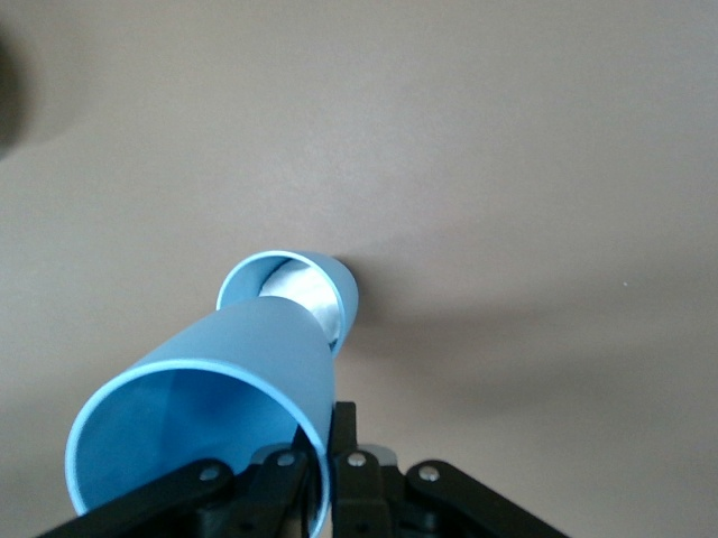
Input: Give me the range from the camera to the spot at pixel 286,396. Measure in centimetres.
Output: 12.3 centimetres.
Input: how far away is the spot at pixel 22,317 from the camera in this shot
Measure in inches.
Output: 16.2 inches.
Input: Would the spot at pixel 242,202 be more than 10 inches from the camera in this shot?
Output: Yes.
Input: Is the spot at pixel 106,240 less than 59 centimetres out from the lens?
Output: Yes.
